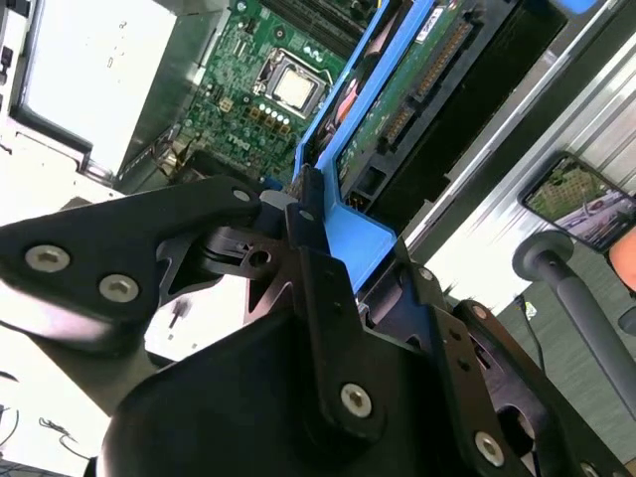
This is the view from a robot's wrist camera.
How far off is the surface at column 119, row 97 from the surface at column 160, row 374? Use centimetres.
28.0 cm

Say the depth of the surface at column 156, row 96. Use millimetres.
308 mm

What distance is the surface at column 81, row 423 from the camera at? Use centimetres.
6.3 cm

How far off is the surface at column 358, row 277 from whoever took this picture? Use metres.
0.135 m

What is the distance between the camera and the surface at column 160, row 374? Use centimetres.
6.1 cm

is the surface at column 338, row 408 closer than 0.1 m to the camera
yes

